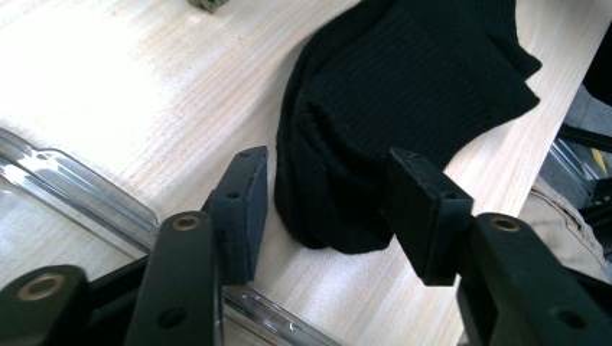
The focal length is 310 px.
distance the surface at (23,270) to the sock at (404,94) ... 5.8 inches
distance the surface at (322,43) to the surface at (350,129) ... 1.5 inches
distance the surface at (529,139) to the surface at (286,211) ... 6.1 inches
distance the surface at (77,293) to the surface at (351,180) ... 3.2 inches
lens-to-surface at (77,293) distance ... 2.2 inches
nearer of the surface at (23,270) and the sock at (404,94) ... the surface at (23,270)
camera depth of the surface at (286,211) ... 4.8 inches
